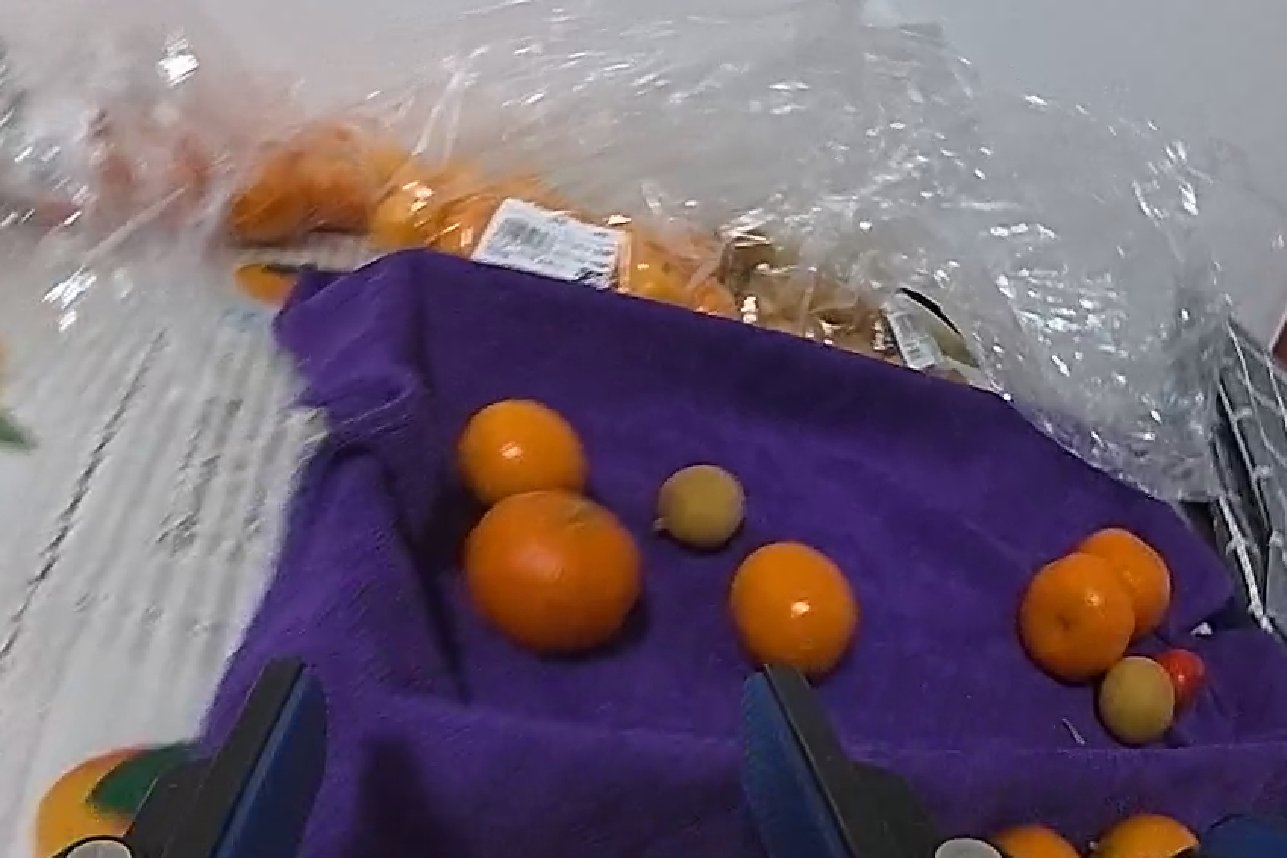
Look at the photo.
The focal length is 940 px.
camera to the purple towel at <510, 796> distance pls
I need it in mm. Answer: The depth is 152 mm.
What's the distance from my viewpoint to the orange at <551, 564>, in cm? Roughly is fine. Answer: Approximately 21 cm.
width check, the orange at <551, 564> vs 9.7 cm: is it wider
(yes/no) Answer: no
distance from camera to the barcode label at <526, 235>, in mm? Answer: Approximately 396 mm.
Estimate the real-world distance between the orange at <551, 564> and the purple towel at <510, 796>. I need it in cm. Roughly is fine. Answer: It comes to 7 cm.
